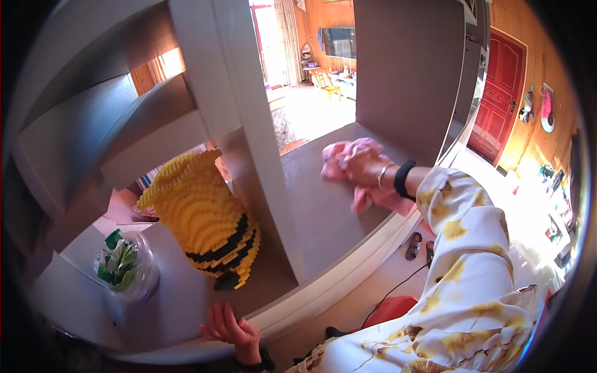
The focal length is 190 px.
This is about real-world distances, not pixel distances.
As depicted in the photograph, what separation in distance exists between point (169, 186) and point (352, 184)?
1.286 feet

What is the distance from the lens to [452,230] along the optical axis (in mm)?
172

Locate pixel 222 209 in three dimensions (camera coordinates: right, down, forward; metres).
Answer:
(-0.104, 0.046, 0.265)

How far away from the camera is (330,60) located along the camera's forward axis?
3792 mm

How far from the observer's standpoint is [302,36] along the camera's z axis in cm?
396.0

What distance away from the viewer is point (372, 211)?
1.281 feet

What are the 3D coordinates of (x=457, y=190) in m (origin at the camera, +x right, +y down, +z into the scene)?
(0.240, 0.019, 0.203)

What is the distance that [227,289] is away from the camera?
259 millimetres

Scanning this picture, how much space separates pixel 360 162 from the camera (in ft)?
1.364

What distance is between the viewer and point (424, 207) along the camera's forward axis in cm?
27.1

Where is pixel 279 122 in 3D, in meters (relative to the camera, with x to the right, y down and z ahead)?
(-0.156, -0.637, 2.133)

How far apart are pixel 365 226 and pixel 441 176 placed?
190 millimetres

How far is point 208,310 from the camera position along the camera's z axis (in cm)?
26.8

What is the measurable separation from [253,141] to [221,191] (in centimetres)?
18.8

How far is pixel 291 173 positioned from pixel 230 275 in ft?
1.056

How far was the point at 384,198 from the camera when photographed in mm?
399
